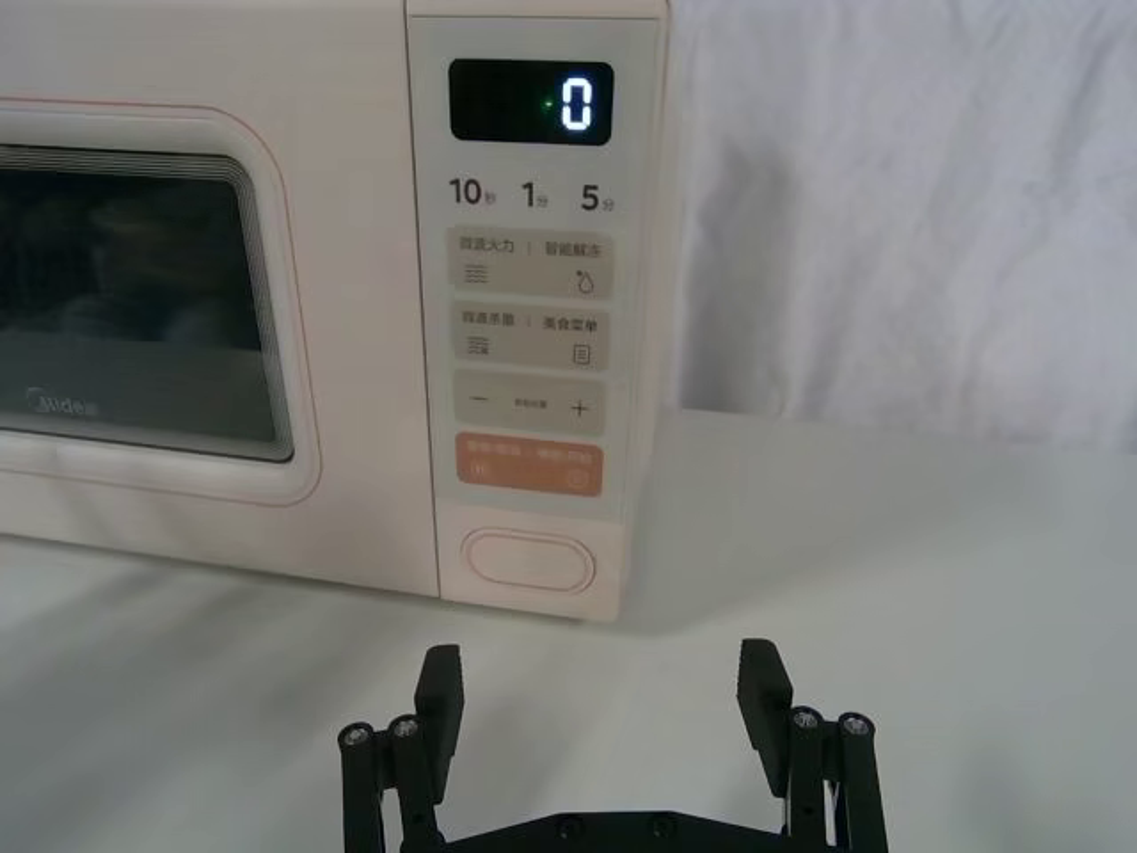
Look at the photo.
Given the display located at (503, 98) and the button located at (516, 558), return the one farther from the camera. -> button
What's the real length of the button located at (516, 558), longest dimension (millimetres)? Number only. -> 57
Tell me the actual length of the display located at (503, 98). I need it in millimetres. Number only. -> 52
